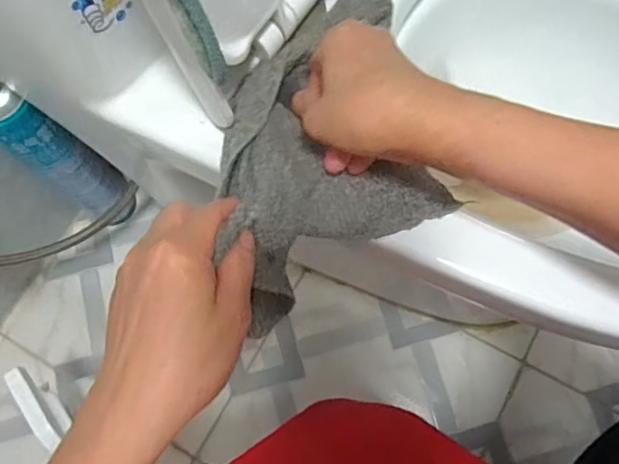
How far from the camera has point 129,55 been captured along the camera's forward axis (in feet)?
1.242

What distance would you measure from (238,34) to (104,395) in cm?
20.5

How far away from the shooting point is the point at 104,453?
0.250 meters

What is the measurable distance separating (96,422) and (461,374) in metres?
0.529

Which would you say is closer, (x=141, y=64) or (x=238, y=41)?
(x=238, y=41)

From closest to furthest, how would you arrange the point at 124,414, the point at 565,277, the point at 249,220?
the point at 124,414
the point at 249,220
the point at 565,277

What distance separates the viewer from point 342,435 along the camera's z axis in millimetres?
411

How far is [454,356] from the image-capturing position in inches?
27.34

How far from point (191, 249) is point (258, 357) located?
18.11 inches

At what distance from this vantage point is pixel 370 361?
70.3 cm

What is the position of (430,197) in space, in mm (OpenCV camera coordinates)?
(79, -22, 357)

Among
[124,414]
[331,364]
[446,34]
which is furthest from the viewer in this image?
[331,364]

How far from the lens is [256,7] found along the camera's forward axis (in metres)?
0.325

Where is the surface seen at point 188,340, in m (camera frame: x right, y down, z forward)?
(-0.057, 0.051, 0.262)

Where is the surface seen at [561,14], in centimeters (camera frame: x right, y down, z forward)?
(22.3, -19.1, 48.9)

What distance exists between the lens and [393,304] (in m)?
0.724

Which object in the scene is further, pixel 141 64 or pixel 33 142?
pixel 33 142

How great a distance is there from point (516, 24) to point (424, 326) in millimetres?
375

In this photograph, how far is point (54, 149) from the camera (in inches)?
22.13

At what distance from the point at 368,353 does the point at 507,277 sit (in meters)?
0.370

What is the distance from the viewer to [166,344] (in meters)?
0.259

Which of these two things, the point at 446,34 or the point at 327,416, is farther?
the point at 446,34

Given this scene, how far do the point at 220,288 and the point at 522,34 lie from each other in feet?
1.295
